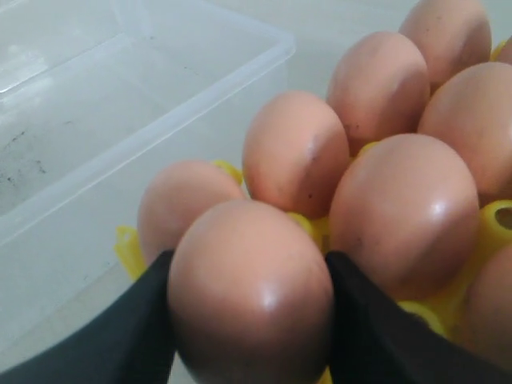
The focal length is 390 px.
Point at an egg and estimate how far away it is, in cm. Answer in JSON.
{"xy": [250, 295], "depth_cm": 8.6}
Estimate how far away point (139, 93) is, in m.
0.304
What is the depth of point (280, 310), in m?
0.087
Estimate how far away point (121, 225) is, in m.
0.188
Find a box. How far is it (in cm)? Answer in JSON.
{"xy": [120, 88], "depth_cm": 31.5}
